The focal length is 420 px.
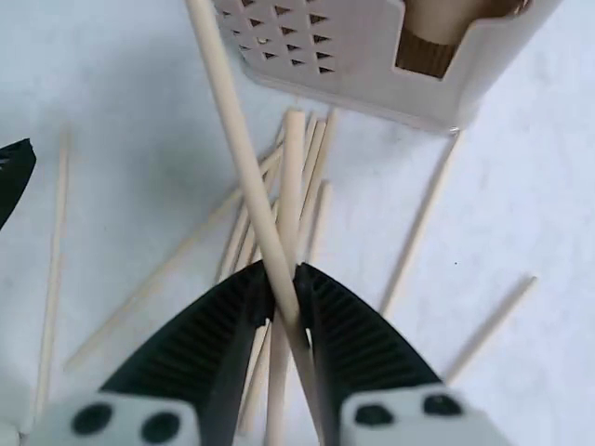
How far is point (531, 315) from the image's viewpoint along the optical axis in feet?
0.728

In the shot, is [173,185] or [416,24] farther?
[173,185]

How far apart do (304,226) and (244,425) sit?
11.2 centimetres

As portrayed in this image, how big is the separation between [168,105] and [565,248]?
241mm

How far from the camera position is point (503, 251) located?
0.748 feet

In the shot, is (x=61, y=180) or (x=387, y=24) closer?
(x=387, y=24)

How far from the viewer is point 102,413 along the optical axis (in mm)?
73

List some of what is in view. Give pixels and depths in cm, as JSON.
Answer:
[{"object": "chopstick", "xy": [244, 153], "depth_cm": 11.8}]

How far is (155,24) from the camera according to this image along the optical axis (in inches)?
10.52

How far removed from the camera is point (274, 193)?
9.67 inches

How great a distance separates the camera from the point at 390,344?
0.322 ft

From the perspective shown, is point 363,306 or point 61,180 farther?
point 61,180

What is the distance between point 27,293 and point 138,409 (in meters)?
0.225

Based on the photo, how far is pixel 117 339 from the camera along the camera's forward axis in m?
0.243

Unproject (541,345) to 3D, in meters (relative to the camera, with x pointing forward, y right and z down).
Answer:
(0.219, 0.123, 0.064)

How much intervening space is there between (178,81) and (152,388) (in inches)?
8.63

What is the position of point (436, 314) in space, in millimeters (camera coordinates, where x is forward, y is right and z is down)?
(227, 71, 49)

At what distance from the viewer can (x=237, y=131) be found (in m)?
0.116
